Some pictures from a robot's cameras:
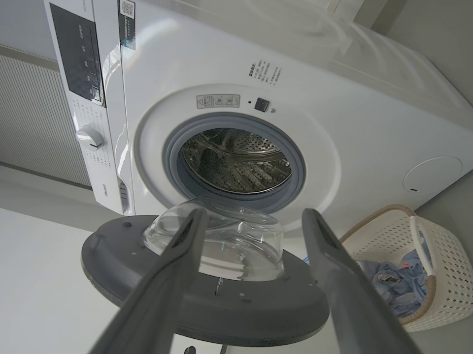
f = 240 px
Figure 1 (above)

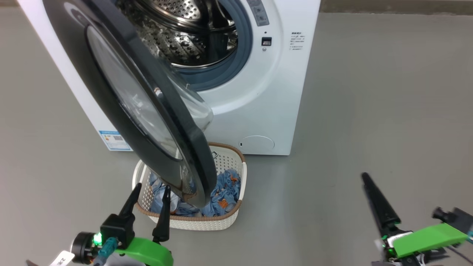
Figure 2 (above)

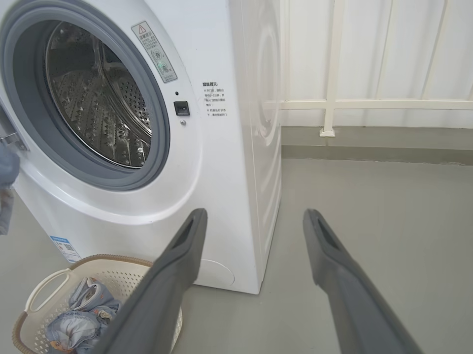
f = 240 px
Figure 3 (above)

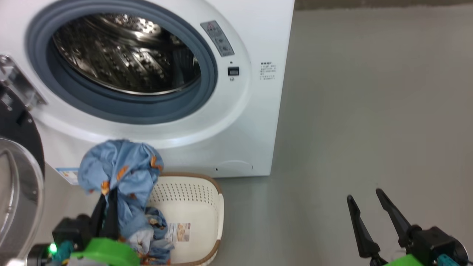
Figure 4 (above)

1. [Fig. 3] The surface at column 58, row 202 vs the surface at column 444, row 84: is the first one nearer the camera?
yes
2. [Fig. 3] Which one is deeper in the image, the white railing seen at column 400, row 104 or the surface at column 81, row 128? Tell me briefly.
That's the white railing seen at column 400, row 104.
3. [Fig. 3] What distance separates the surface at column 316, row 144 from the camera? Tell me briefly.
The surface at column 316, row 144 sits about 44.6 in away.
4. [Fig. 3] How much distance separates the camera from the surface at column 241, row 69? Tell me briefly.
Roughly 12.7 in.
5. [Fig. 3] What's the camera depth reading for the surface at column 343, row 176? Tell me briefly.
Close to 39.0 in.
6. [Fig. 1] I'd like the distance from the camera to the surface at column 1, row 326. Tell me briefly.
The surface at column 1, row 326 sits about 42.2 in away.
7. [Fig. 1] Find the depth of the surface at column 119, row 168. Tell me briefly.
About 23.3 in.
